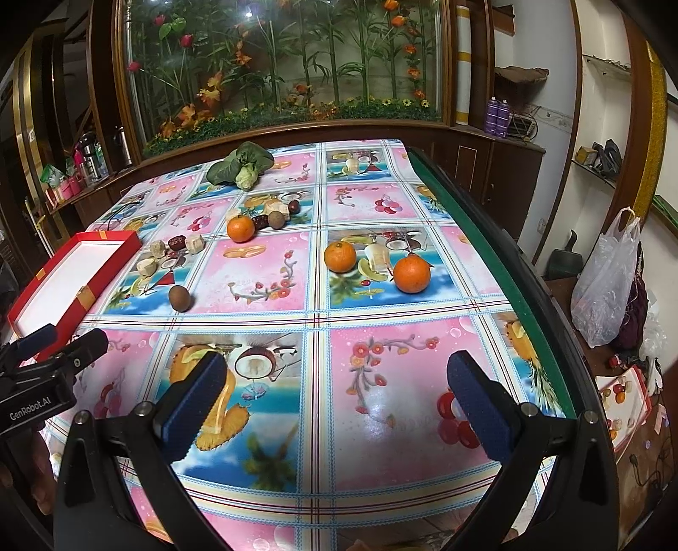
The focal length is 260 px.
(1) Tell me how far into the scene pixel (481, 185) sits, measured from the camera. Give it in centimetres. Roughly is fine.
Solution: Along the camera's viewing axis, pixel (481, 185) is 116 centimetres out.
(2) In this picture, how far from the camera is pixel (261, 365) (centimetres)? Roughly is fine.
Solution: From the look of it, pixel (261, 365) is 18 centimetres from the camera.
(3) Work out how far pixel (182, 390) is from the camera's viewpoint. Give it in centimetres. Roughly is fine.
Solution: From the lens, pixel (182, 390) is about 7 centimetres away.
(4) Tell me the distance between pixel (397, 313) and pixel (261, 365). Give it in centimetres. Roughly is fine.
Solution: Pixel (261, 365) lies at a distance from pixel (397, 313) of about 12 centimetres.
(5) Pixel (265, 432) is less than 30 centimetres from camera, true? Return a boolean.
Solution: True
(6) Could you work out the distance between pixel (265, 432) and pixel (182, 390) (centimetres)? Roughly is fine.
Solution: distance from pixel (265, 432) to pixel (182, 390) is roughly 9 centimetres
(7) Is pixel (397, 313) further away from the camera than pixel (463, 87)? Return a boolean.
Solution: False
